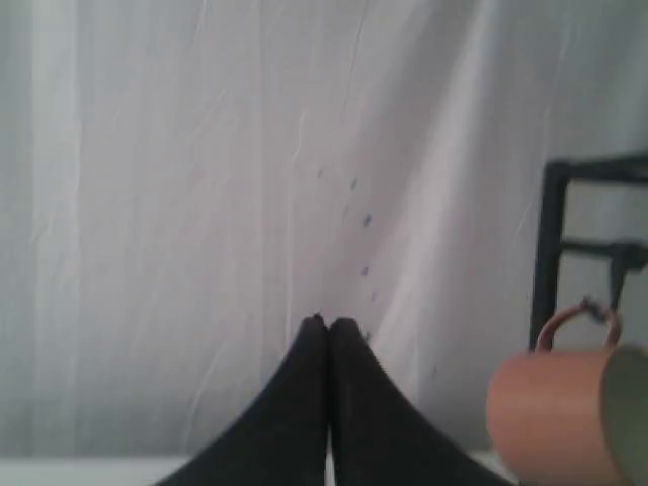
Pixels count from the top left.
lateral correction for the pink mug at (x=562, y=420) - right
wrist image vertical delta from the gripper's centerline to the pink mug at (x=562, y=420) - down 0.153 metres
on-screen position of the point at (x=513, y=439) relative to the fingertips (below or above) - below
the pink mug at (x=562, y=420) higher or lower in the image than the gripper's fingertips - lower
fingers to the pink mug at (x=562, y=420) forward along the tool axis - 0.147 metres
